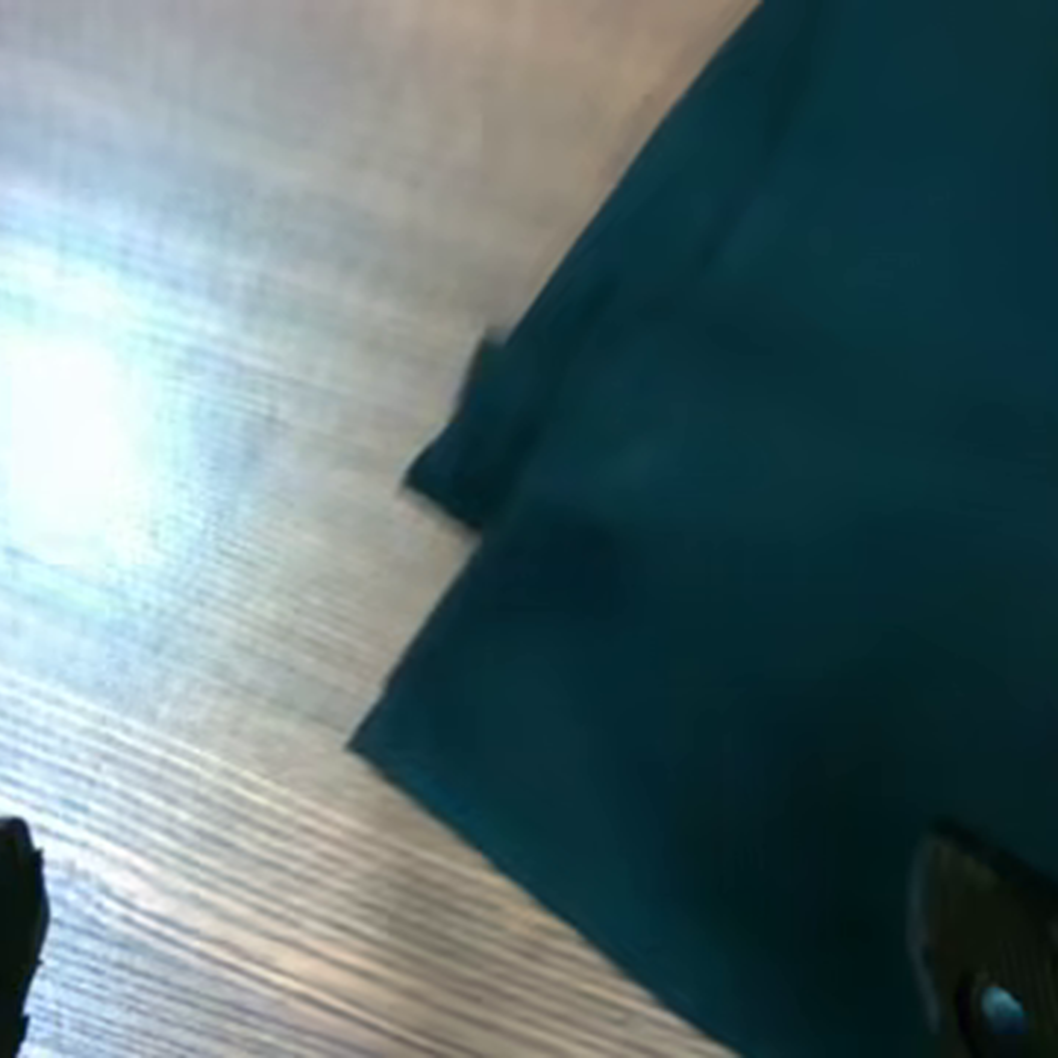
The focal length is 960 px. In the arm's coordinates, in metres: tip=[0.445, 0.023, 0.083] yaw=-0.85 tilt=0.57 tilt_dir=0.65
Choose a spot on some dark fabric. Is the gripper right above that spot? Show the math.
Dark fabric: pixel (924, 456)
Going straight down, the gripper lands at: (459, 755)
Gap right in the image ≈ 0.095 m
Gap up in the image ≈ 0.060 m
Image right, in the arm's axes = (cos(yaw), sin(yaw)) = (cos(-0.85), sin(-0.85)) = (0.660, -0.751)
Image up, in the arm's axes = (-sin(yaw), cos(yaw)) = (0.751, 0.660)
Move = gap right × image right + gap up × image up = 0.095 × (0.660, -0.751) + 0.060 × (0.751, 0.660) = (0.108, -0.032) m
Target = tip + move = (0.445, 0.023) + (0.108, -0.032) = (0.553, -0.009) m
Length of the move = √(0.108² + (-0.032)²) = 0.113 m
Lined up (within 0.02 m)? 0.113 ≥ 0.02, so no
